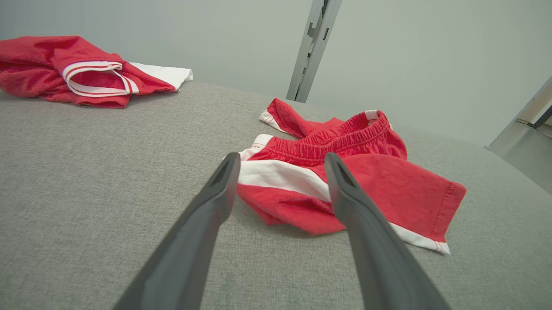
(1) I need to know: is the spot at pixel (471, 17) nearer the camera than the garment located at (387, 189) is?
A. Yes B. No
Solution: B.
(2) Pick the farther one: the spot at pixel (80, 247) or the spot at pixel (318, 95).
A. the spot at pixel (80, 247) B. the spot at pixel (318, 95)
Solution: B.
(3) What's the depth of the spot at pixel (357, 203) in this frame?
A. 7.5 centimeters B. 4.2 centimeters
Solution: A.
